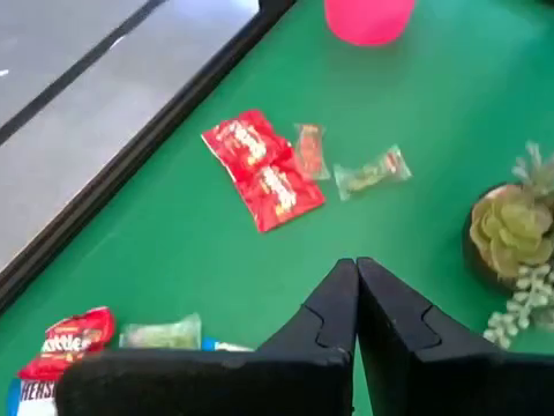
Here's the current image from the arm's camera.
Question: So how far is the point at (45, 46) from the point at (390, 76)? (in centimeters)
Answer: ~190.7 cm

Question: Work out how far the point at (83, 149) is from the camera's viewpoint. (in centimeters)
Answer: ~151.5 cm

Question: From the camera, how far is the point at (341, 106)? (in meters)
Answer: ~0.443 m

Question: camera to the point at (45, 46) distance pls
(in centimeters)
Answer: ~181.3 cm

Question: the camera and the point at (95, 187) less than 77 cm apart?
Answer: yes

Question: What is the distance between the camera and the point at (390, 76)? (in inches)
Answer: ~18.0 in

